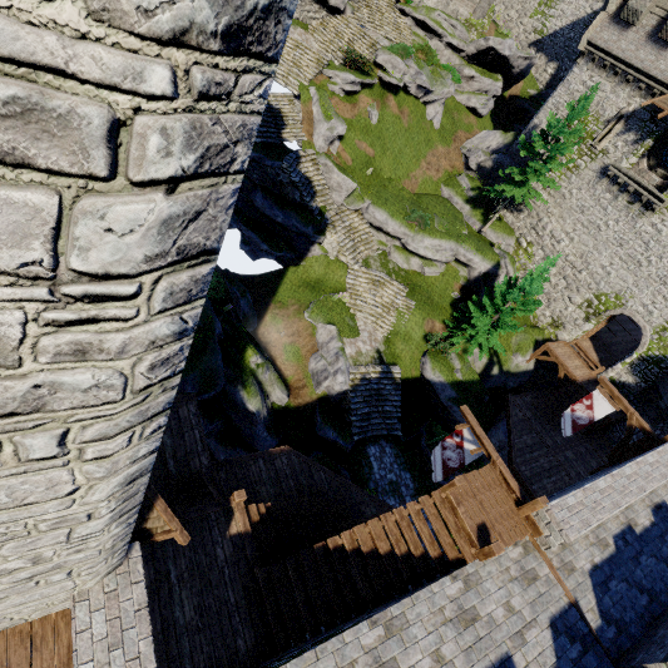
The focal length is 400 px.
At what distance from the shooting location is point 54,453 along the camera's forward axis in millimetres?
2511

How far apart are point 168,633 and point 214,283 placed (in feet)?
47.7

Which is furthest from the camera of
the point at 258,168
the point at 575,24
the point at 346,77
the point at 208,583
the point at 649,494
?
the point at 575,24

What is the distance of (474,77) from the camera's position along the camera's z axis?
118 ft

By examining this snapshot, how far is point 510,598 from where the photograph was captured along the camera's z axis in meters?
10.1

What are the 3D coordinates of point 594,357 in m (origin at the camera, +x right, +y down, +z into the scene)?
(18.08, 1.64, 29.15)

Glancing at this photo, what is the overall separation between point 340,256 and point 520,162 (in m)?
17.5

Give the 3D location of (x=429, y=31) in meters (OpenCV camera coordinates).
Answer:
(8.04, -25.96, 34.83)

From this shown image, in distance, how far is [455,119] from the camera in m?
35.9

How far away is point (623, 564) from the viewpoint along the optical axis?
1251 cm

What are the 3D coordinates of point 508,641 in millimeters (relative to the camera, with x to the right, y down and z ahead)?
(3898, 6938, 9351)

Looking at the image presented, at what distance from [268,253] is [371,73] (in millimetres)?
16265

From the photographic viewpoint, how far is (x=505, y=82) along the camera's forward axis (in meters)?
38.6

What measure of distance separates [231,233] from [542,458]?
74.2ft

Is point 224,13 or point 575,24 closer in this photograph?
point 224,13

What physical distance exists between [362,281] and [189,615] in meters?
20.9

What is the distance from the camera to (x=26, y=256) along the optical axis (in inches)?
55.2

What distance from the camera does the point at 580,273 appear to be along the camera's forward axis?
2919cm

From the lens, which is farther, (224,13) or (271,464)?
(271,464)

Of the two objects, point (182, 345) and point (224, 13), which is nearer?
point (224, 13)

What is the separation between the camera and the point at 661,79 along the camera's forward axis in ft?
81.8

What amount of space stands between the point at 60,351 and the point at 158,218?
87cm

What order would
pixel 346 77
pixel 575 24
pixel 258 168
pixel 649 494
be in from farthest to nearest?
1. pixel 575 24
2. pixel 346 77
3. pixel 258 168
4. pixel 649 494
